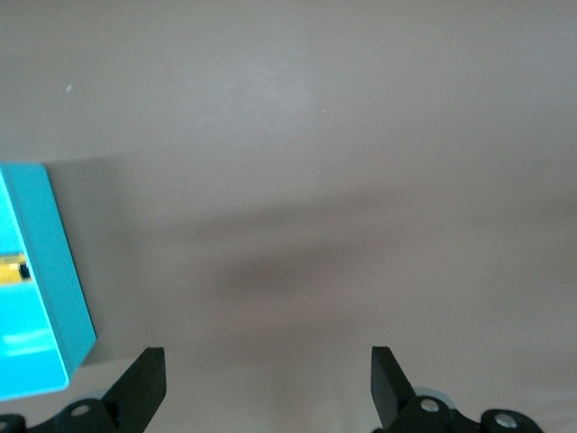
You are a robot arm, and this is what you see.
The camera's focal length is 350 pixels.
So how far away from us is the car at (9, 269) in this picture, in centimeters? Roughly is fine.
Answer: 50 cm.
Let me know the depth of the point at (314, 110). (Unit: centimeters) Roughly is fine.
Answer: Roughly 51 cm.
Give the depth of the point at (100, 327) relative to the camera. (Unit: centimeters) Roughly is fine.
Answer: 57 cm.
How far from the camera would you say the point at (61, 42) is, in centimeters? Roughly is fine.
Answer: 47 cm or so.
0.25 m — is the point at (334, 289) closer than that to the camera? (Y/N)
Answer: N
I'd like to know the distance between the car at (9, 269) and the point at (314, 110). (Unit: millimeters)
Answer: About 500 mm, straight-line.
